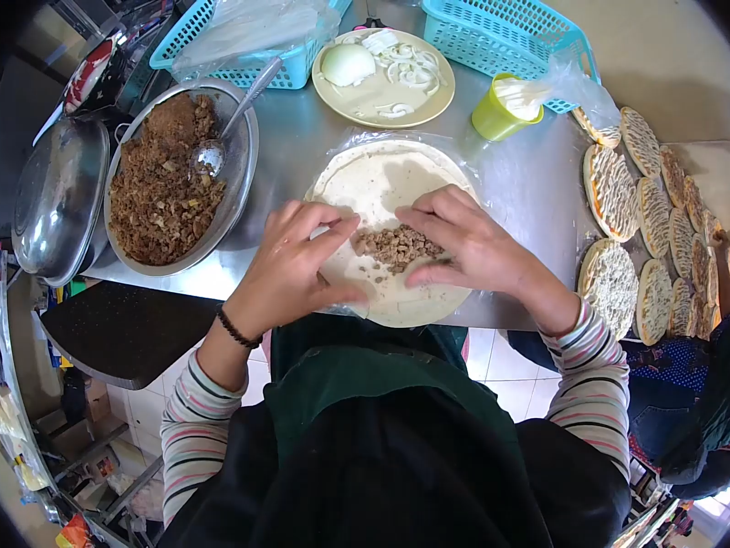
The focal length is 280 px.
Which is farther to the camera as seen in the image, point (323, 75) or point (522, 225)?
point (522, 225)

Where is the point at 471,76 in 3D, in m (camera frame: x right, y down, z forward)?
(0.165, -0.316, 0.341)

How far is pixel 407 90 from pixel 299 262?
0.288 metres

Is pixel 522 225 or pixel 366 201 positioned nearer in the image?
pixel 366 201

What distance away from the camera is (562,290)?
0.794 feet

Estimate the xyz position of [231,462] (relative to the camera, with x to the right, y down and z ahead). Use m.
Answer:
(-0.110, 0.151, 0.170)

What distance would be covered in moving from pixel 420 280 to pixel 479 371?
104.3 centimetres

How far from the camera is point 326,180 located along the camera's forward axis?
275mm

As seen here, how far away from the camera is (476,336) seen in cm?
109.2

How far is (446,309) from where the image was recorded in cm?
29.1

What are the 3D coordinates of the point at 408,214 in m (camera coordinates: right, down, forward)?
(0.040, -0.055, 0.255)

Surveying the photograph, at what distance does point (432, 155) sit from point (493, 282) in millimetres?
149

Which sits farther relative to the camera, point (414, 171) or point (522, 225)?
point (522, 225)

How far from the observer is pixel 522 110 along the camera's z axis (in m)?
0.253

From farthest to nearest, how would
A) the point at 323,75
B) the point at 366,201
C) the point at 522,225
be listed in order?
the point at 522,225 → the point at 323,75 → the point at 366,201

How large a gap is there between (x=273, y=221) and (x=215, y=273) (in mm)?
148

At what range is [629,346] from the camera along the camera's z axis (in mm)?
446

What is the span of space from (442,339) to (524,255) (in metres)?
0.257

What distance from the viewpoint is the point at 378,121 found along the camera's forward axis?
32.1 centimetres

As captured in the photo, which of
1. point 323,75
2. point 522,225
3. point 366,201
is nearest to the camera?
point 366,201

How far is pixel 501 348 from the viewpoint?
107.1 cm

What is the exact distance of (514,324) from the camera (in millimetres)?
392

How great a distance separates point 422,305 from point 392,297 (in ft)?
0.111
